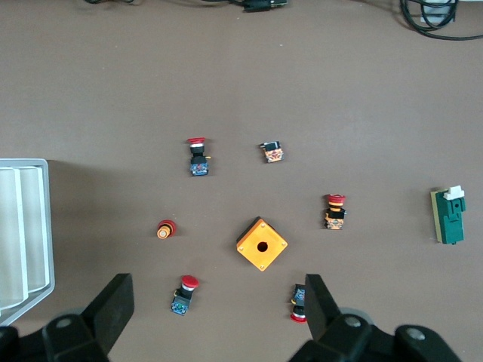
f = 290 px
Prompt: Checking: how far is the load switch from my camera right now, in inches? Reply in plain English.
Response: Estimated at 25.1in.

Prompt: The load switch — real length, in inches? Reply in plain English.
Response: I make the load switch about 5.2in.

